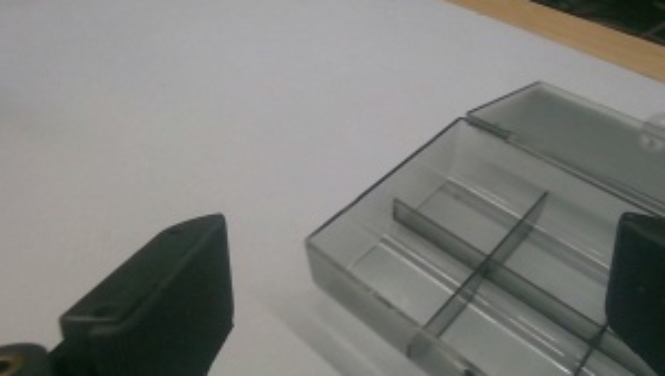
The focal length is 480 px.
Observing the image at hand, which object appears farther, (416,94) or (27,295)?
(416,94)

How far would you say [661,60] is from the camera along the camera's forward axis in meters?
0.39

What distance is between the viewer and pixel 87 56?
1.420 feet

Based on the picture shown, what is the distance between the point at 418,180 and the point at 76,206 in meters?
0.21

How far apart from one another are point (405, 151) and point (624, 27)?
194.1cm

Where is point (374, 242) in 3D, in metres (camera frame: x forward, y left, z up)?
(0.259, -0.023, -0.030)

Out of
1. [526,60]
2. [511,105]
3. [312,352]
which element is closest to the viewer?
[312,352]

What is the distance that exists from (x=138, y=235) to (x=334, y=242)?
0.12 m

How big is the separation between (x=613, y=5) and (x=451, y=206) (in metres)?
1.97

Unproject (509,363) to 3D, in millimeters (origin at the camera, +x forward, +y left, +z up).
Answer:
(210, -81, -80)

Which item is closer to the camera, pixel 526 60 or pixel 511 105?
pixel 511 105

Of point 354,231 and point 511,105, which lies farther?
point 511,105

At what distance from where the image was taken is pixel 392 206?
0.26 m

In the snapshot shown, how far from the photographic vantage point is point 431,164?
0.27 metres

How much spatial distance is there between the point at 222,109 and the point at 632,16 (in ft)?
6.39

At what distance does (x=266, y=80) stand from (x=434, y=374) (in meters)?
0.27

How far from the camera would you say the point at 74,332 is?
0.06 m

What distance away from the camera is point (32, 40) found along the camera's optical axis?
1.498ft

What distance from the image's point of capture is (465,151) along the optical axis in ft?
0.91

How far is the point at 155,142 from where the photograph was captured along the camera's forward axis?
343mm

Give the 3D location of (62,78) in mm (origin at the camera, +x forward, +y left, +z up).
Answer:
(410, 218, 89)

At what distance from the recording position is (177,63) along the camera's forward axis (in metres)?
0.42

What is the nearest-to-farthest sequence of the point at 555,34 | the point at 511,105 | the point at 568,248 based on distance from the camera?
the point at 568,248 < the point at 511,105 < the point at 555,34
